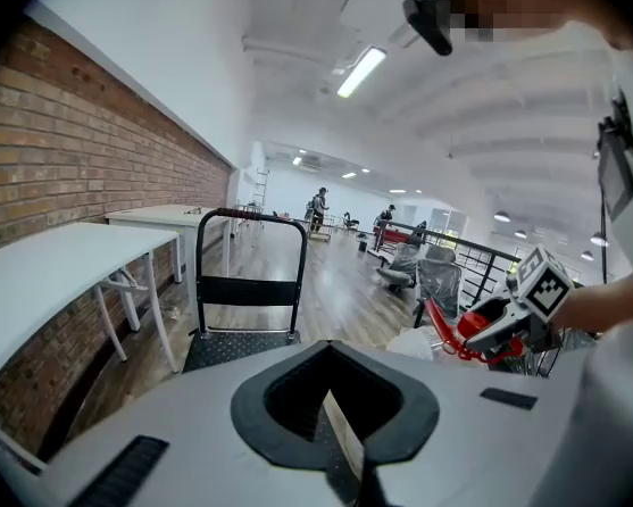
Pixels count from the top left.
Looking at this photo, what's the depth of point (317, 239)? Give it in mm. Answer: 4900 mm
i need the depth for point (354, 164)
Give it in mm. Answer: 3531 mm
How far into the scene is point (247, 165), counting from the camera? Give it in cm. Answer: 306 cm
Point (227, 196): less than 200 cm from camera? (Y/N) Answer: N
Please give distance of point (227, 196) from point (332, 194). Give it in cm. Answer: 316 cm
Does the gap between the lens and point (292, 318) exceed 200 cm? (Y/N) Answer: N
